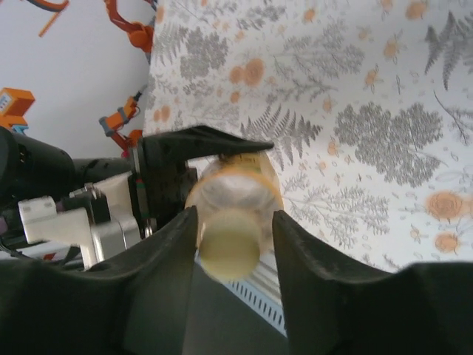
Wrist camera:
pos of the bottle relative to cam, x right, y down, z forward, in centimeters -0.1, 1.1, 16.6
